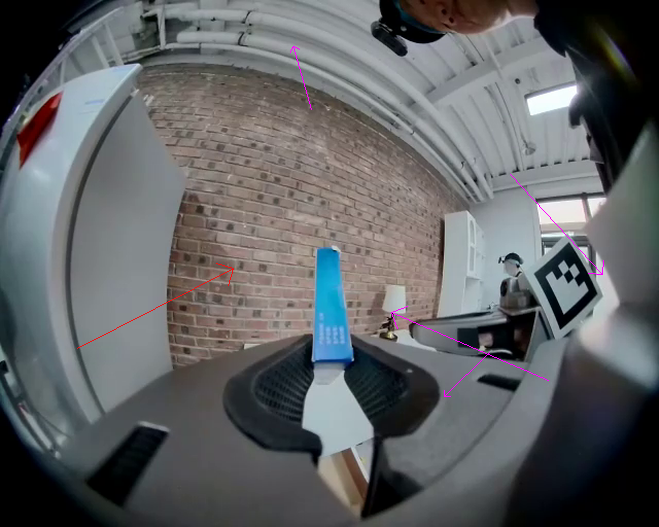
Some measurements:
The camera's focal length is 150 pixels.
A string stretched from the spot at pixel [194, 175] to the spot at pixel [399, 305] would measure 1.323 meters.
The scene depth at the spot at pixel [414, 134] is 1.023 meters.
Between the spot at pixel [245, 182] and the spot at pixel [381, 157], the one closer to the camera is the spot at pixel [245, 182].
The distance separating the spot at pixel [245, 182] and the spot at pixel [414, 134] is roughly 1.446 meters.
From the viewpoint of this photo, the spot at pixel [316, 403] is 0.413 meters away.
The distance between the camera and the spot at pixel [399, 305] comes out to 0.911 meters.
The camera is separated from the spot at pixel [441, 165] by 1.304 meters.
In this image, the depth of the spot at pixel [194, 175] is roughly 0.533 meters.
